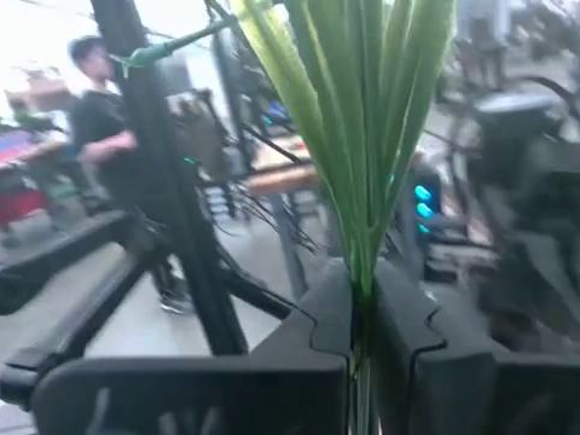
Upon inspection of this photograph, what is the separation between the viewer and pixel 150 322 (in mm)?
2444

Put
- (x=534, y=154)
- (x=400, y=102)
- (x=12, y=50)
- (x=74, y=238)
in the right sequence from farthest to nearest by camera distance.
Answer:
(x=12, y=50)
(x=74, y=238)
(x=534, y=154)
(x=400, y=102)

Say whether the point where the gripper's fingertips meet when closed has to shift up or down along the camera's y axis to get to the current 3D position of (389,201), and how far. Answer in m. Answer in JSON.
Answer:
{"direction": "up", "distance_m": 0.022}

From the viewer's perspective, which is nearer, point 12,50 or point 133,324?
point 133,324

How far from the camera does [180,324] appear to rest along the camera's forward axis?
2.352 meters

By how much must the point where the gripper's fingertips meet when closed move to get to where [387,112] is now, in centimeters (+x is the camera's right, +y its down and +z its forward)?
(0.4, -4.2, -2.1)

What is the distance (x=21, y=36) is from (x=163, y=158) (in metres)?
3.828

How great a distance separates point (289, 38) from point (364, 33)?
0.016 m

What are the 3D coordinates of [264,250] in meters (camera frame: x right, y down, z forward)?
(-0.160, 0.211, 2.511)

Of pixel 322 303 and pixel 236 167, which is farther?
pixel 236 167

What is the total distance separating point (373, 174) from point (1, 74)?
4.262 metres

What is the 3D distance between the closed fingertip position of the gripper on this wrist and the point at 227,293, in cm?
36.1

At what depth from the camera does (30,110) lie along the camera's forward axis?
3.510m

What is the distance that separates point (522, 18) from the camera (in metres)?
2.992

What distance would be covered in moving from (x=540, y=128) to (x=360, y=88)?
28.6 centimetres

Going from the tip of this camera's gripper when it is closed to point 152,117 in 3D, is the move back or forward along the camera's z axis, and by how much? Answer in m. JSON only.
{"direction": "forward", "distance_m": 0.268}

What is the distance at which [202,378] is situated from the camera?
35 millimetres

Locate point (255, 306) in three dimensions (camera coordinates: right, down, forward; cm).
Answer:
(-4.0, 10.5, 46.5)

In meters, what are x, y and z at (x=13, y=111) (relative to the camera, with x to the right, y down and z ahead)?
(-2.378, -0.914, 3.495)

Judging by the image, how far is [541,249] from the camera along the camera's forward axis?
27.3 cm

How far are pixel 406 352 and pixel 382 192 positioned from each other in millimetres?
42

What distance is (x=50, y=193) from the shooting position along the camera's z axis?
3.708m

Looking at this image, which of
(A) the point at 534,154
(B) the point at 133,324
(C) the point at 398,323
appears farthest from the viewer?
(B) the point at 133,324

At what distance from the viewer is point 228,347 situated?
463 mm

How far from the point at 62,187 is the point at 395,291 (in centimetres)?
425.1

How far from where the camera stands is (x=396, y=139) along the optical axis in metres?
0.089

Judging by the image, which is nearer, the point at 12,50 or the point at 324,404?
the point at 324,404
